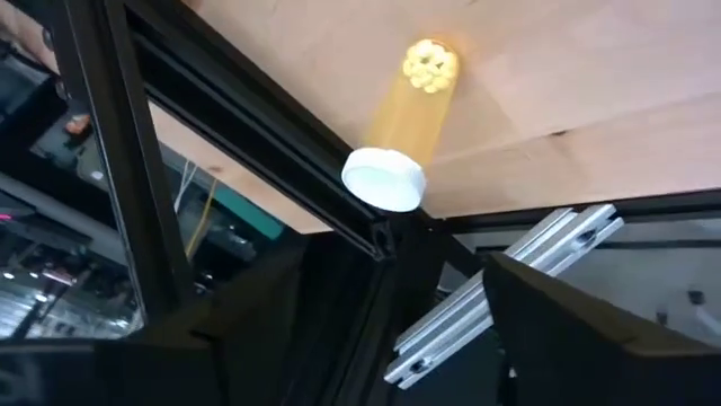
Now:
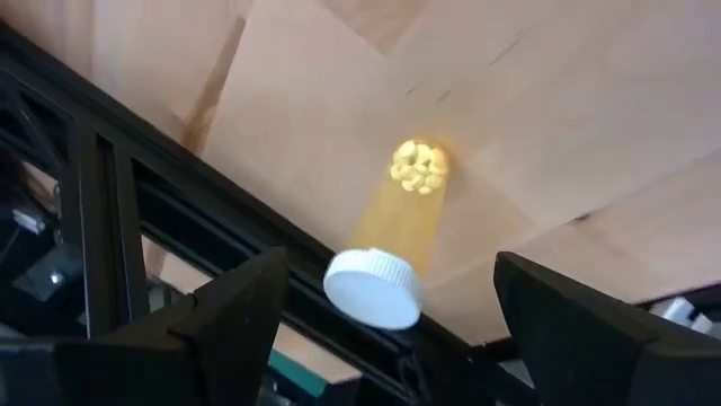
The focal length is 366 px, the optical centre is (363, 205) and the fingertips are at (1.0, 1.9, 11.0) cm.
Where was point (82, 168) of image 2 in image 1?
[74, 15]
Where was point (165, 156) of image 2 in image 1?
[159, 6]
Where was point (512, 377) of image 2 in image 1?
[460, 245]
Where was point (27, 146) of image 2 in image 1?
out of view
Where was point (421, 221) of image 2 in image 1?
[427, 120]
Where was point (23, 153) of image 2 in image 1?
out of view
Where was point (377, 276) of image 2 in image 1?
[392, 174]
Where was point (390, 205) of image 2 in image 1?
[400, 101]
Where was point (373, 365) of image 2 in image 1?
[349, 227]
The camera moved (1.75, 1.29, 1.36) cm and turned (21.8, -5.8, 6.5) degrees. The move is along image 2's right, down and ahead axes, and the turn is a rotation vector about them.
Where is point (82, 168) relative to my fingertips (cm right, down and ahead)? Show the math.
Match in image 1: (74, 15)
Lens distortion: small
With the camera's turn undone = (74, 15) rotated by (-21.8, 5.8, -6.5) degrees = (143, 201)
Shift in x = 143 - 82 = 61 px
Pixels from centre = 143 - 363 = -220 px
Depth = (focal length × move right - pixels from centre × move ahead) / shift = (366 × 1.75 - (-220) × 1.36) / 61 = (640.5 - (-299.2)) / 61 = 939.7 / 61 = 15.4 cm
Right of the camera ≈ -12.0 cm
Down from the camera ≈ -1.6 cm
From the fingertips = (right, down, depth) - fingertips = (-12.0, -1.6, 15.4) - (1.0, 1.9, 11.0) = (-13.0, -3.5, 4.4) cm
Would closing now pinch that exact spot? no
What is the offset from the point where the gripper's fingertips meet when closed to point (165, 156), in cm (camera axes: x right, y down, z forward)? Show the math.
Match in image 1: (159, 6)
Lens distortion: small
With the camera's turn undone = (159, 6) rotated by (-21.8, 5.8, -6.5) degrees = (213, 185)
Shift in x = 213 - 165 = 48 px
Pixels from centre = 213 - 363 = -150 px
Depth = (focal length × move right - pixels from centre × move ahead) / shift = (366 × 1.75 - (-150) × 1.36) / 48 = (640.5 - (-204)) / 48 = 844.5 / 48 = 17.6 cm
Right of the camera = (x - centre x) × depth / focal length = (165 - 363) × 17.6 / 366 = -9.5 cm
Down from the camera = (y - centre y) × depth / focal length = (156 - 205) × 17.6 / 366 = -2.4 cm
From the fingertips = (right, down, depth) - fingertips = (-9.5, -2.4, 17.6) - (1.0, 1.9, 11.0) = (-10.5, -4.3, 6.6) cm
Would closing now pinch that exact spot? no
